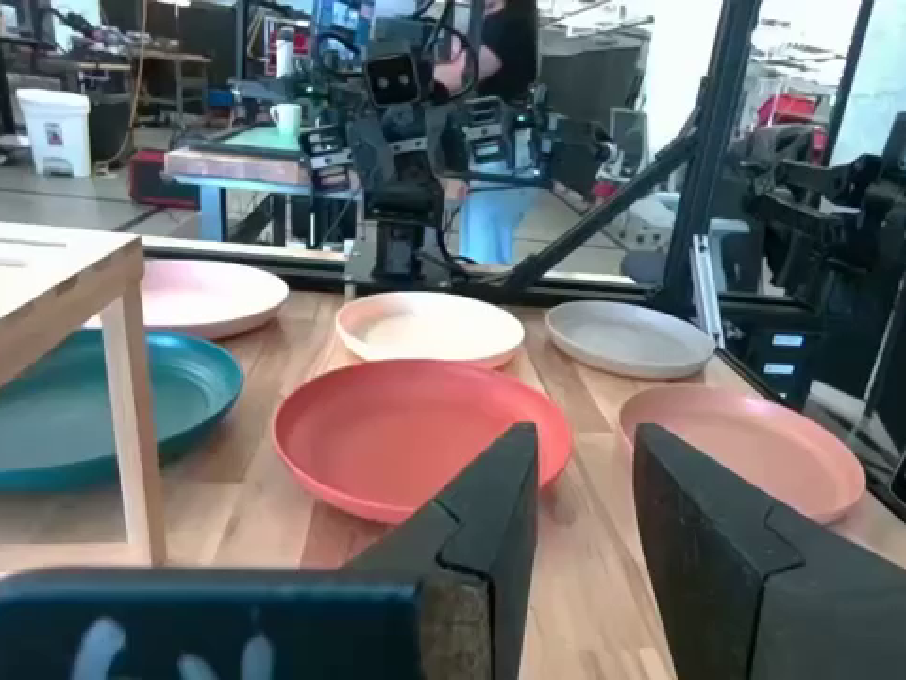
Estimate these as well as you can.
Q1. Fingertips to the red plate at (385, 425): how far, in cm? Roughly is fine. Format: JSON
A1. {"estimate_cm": 36}

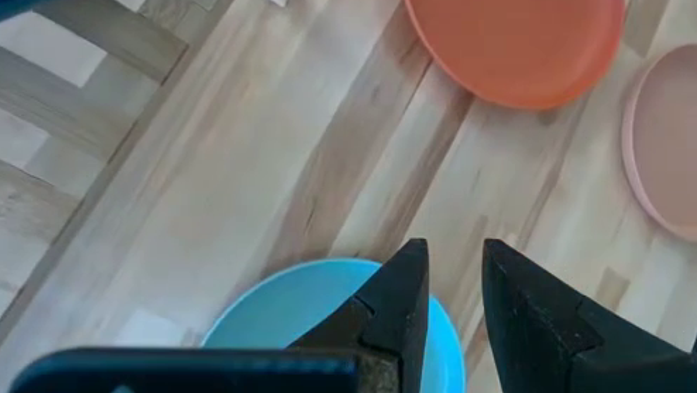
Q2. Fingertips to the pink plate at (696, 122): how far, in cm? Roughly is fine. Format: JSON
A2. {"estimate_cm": 44}

